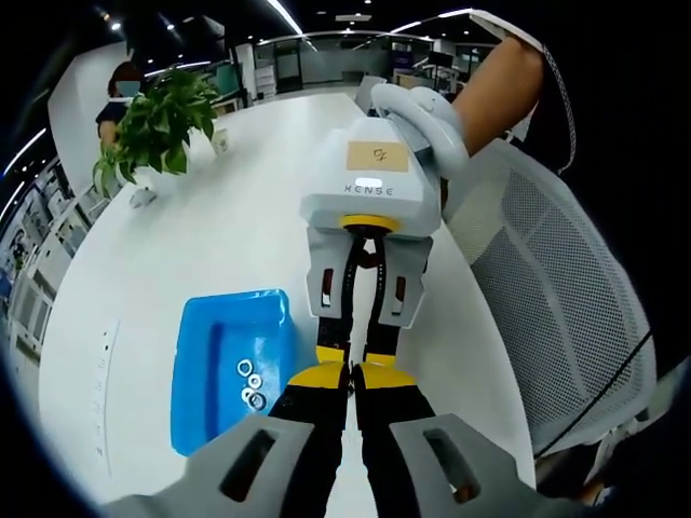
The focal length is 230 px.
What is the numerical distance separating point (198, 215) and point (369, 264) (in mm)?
397

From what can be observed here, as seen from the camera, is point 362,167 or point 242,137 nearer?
point 362,167

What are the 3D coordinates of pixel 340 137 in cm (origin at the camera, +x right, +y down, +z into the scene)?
(-0.4, -5.4, 9.1)

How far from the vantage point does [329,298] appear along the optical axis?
0.15 m

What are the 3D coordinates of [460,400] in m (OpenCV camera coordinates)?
(0.112, 0.141, 0.176)

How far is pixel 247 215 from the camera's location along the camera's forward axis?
373mm

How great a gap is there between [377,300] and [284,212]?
27.7 centimetres

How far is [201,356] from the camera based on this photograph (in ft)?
0.63

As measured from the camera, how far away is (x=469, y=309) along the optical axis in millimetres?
243

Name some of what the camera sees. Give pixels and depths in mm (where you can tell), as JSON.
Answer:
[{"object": "container", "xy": [206, 367], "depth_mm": 195}, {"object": "grey mesh chair", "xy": [539, 302]}]

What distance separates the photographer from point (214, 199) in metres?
0.42

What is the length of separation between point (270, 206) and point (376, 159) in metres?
0.34

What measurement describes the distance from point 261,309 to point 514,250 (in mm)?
339

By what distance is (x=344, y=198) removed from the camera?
0.09m

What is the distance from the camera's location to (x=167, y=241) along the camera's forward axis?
34.3 centimetres

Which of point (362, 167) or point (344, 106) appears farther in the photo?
point (344, 106)

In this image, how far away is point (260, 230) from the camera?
1.130 feet

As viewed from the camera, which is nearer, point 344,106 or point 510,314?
point 510,314
